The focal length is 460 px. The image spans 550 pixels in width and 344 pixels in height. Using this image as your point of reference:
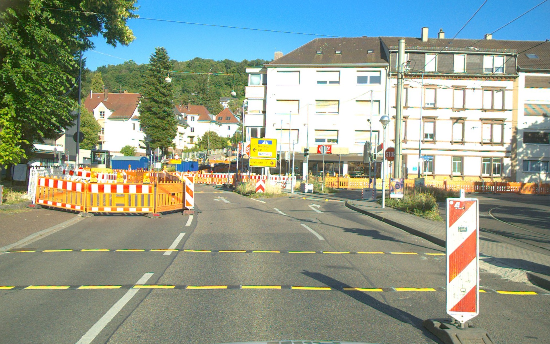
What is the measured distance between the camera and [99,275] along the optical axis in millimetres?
6803

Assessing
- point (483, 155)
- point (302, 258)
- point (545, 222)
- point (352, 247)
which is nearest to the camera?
point (302, 258)

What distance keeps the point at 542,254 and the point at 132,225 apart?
390 inches

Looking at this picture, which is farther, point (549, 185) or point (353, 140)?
point (353, 140)

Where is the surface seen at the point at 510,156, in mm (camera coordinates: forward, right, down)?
(47516, 23777, -1219)

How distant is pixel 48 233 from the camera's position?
36.6 feet

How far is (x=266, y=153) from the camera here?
2915 centimetres

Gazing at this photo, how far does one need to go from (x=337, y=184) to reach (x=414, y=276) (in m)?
35.7

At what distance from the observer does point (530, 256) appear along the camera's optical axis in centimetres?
847

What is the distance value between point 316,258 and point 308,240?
6.66 ft

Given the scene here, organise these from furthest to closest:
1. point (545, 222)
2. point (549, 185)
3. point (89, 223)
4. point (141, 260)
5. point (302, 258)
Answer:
1. point (549, 185)
2. point (545, 222)
3. point (89, 223)
4. point (302, 258)
5. point (141, 260)

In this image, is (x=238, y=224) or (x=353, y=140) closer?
(x=238, y=224)

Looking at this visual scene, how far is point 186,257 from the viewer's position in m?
8.12

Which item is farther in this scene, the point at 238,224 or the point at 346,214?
the point at 346,214

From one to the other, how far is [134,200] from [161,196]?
24.4 feet

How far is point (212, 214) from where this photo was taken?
1654 centimetres

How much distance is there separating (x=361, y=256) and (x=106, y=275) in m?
4.40

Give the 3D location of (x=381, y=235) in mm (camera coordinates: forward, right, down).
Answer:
(11370, 2510, 1558)

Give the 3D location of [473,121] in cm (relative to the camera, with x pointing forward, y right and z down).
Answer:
(4769, 1997, -471)

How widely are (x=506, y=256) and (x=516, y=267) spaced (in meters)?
0.90

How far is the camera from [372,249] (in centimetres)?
934

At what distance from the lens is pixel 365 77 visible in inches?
2083

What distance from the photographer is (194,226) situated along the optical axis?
1257 centimetres
